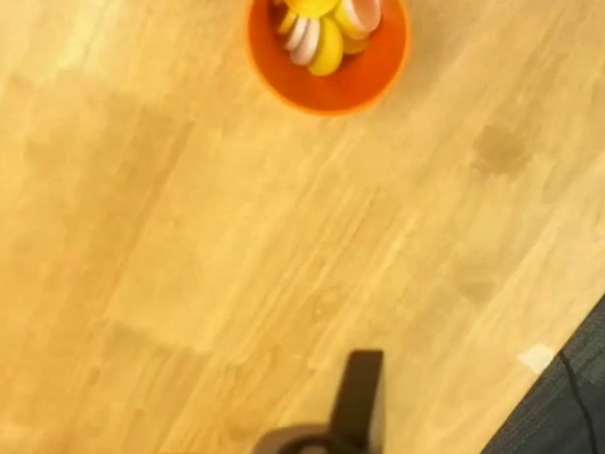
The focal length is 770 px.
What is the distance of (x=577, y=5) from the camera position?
17.46 inches

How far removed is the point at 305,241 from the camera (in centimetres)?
51.3

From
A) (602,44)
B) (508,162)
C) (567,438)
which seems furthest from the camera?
(567,438)

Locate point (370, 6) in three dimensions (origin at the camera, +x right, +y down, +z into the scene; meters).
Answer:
(0.037, -0.116, 0.414)

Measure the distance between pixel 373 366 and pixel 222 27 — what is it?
0.342m

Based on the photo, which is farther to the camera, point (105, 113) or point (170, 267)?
point (170, 267)

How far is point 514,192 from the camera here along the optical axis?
495 millimetres

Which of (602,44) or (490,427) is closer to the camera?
(602,44)

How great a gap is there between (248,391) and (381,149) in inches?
8.11

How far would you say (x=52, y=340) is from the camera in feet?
1.788

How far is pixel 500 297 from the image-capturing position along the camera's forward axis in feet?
1.741

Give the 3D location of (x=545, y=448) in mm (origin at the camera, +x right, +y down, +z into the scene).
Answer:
(500, 460, 1508)

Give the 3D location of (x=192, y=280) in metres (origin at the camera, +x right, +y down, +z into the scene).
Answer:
(-0.071, 0.036, 0.525)

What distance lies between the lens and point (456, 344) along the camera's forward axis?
0.549 metres

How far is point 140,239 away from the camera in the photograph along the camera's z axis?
51.3 centimetres

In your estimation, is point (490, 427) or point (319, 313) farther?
point (490, 427)

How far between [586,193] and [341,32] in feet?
0.656

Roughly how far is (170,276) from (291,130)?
128 millimetres

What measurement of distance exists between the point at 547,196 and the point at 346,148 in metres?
0.138

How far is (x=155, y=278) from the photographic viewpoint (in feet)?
1.721

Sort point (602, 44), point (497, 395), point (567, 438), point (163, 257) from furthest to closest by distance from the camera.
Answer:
point (567, 438)
point (497, 395)
point (163, 257)
point (602, 44)

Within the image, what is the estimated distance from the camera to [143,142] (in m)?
0.485

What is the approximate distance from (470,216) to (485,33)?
4.67 inches
